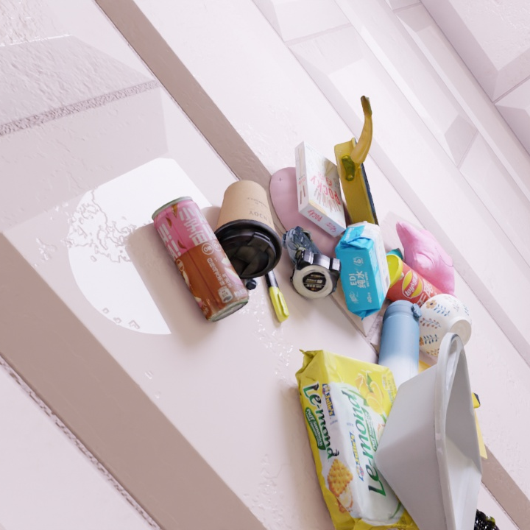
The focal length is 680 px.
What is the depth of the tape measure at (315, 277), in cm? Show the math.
Edges: (321, 253), (309, 299)
True size across the view ≈ 6.9 cm
Size in the image = √((321 − 309)² + (299 − 253)²) = 48 px
Distance from the camera = focal length × true size ÷ size in the image = 680 × 6.9 ÷ 48 = 97.8 cm
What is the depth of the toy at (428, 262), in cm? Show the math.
Edges: (395, 225), (454, 285)
True size across the view ≈ 16.6 cm
Size in the image = √((454 − 395)² + (285 − 225)²) = 84 px
Distance from the camera = focal length × true size ÷ size in the image = 680 × 16.6 ÷ 84 = 134.4 cm
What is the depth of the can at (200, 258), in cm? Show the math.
Edges: (165, 203), (232, 314)
True size across the view ≈ 15.5 cm
Size in the image = √((232 − 165)² + (314 − 203)²) = 130 px
Distance from the camera = focal length × true size ÷ size in the image = 680 × 15.5 ÷ 130 = 81.1 cm
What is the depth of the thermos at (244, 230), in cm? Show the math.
Edges: (232, 183), (259, 276)
True size across the view ≈ 13.0 cm
Size in the image = √((259 − 232)² + (276 − 183)²) = 97 px
Distance from the camera = focal length × true size ÷ size in the image = 680 × 13.0 ÷ 97 = 91.1 cm
